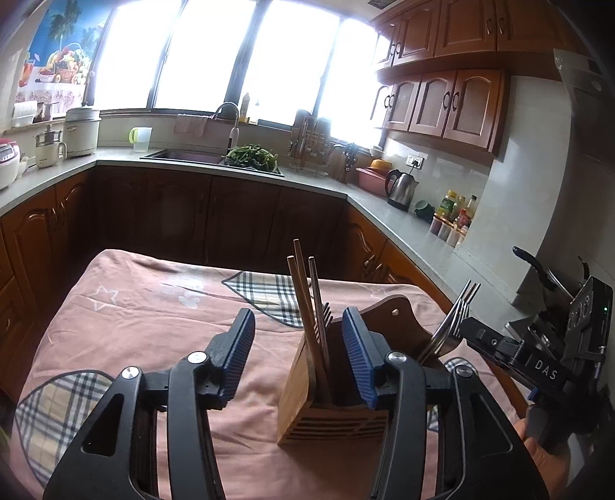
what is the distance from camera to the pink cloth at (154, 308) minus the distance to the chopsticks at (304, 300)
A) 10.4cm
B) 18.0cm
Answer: B
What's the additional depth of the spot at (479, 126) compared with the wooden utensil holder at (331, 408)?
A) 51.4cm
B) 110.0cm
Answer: A
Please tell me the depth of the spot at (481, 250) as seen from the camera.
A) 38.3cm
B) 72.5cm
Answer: B
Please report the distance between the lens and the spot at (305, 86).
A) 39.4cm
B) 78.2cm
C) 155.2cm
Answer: C
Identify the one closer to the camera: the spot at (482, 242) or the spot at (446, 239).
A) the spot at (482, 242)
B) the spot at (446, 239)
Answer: A
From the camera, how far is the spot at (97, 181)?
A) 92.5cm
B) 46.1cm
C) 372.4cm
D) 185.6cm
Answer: A
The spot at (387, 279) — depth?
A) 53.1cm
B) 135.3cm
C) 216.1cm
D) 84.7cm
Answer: D
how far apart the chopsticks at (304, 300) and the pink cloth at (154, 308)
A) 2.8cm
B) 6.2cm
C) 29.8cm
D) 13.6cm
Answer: C
